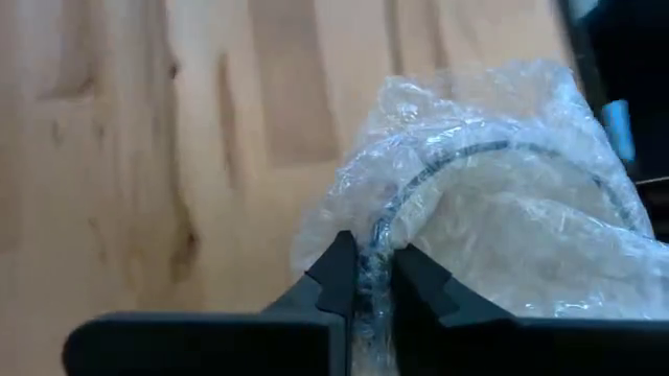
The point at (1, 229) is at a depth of 18.6 centimetres.
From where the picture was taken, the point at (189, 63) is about 22.3 centimetres away.
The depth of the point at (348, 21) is 24.9 centimetres.
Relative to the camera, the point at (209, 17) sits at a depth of 22.9 centimetres.
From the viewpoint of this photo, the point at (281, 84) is 23.4 centimetres away.
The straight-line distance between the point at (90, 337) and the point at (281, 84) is 21.7 centimetres.
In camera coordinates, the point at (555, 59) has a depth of 26.5 centimetres.
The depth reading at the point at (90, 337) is 3.6 centimetres.
